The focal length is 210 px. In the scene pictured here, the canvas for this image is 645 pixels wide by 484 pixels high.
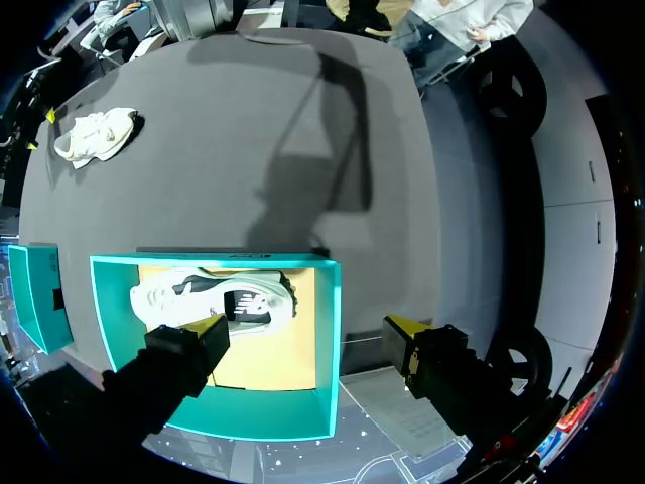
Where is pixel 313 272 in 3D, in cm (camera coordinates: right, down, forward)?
(-0.2, 5.5, 37.4)

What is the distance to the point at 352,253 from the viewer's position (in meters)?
0.387

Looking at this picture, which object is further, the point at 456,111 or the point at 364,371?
the point at 456,111

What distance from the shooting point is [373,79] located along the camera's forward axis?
399mm

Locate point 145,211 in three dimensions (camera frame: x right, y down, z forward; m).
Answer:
(-0.339, -0.060, 0.325)

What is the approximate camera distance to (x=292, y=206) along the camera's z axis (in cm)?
37.1

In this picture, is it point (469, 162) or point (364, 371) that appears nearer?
point (364, 371)

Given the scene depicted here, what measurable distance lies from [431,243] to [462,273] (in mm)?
1283

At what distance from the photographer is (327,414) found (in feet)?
0.854

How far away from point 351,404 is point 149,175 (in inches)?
26.21

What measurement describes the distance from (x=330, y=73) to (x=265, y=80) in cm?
15.0

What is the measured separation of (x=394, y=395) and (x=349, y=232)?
0.984 feet

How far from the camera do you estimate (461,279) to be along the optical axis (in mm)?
1334

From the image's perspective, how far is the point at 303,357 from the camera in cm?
36.7

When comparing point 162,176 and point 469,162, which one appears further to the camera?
point 469,162

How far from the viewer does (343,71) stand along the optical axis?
387 mm

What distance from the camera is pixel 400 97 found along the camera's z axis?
1.346 ft

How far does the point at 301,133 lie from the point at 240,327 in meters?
0.353

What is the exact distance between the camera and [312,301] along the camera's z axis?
1.227 ft

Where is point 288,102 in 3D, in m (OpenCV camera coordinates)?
(-0.054, -0.285, 0.369)

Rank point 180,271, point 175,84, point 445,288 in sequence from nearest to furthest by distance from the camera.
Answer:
point 180,271, point 175,84, point 445,288

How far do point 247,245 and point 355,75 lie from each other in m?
0.460

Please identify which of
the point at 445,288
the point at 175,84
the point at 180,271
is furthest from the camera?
the point at 445,288
